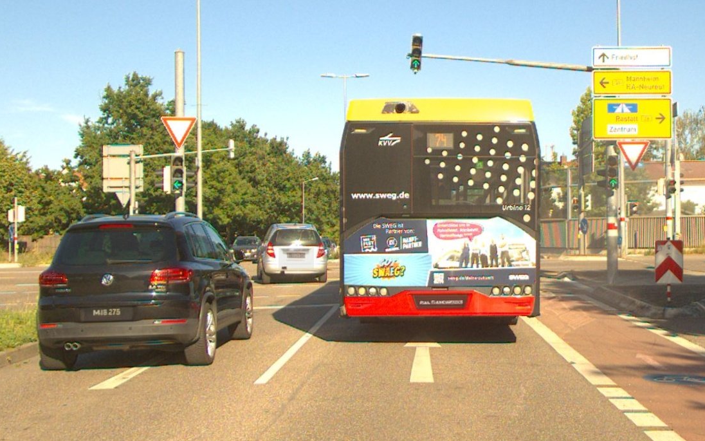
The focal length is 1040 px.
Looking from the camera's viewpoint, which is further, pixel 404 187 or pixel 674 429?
pixel 404 187

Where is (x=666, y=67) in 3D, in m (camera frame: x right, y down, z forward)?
(7.87, -3.68, 25.48)

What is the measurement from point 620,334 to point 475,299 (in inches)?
117

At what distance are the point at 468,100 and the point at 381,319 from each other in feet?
9.32

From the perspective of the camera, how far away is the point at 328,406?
8.83 m

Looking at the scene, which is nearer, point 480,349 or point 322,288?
point 480,349

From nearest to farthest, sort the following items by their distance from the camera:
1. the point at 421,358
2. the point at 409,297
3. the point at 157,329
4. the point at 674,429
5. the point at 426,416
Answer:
the point at 674,429 < the point at 426,416 < the point at 157,329 < the point at 421,358 < the point at 409,297

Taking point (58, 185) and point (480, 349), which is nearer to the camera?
point (480, 349)

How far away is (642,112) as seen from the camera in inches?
1005

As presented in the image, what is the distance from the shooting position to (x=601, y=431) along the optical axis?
304 inches

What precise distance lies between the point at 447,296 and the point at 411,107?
7.42ft

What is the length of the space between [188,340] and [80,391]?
4.41 ft

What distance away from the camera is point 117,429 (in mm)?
8210

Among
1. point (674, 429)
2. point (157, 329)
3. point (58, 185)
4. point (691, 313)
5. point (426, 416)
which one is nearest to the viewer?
point (674, 429)

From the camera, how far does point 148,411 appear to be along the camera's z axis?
9.03 meters

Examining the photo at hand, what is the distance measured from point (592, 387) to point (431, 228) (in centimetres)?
373

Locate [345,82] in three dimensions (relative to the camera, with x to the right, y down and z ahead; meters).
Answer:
(-0.34, -6.48, 51.73)

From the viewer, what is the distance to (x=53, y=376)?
11486mm

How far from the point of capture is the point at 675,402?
8886mm

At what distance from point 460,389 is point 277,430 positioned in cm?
238

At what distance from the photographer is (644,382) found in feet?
33.2

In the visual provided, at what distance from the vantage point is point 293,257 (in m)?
28.3

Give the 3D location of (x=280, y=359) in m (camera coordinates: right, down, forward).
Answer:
(-0.82, 1.51, 12.01)
